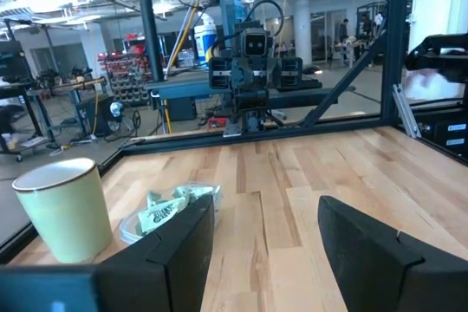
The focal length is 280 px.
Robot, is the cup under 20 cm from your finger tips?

no

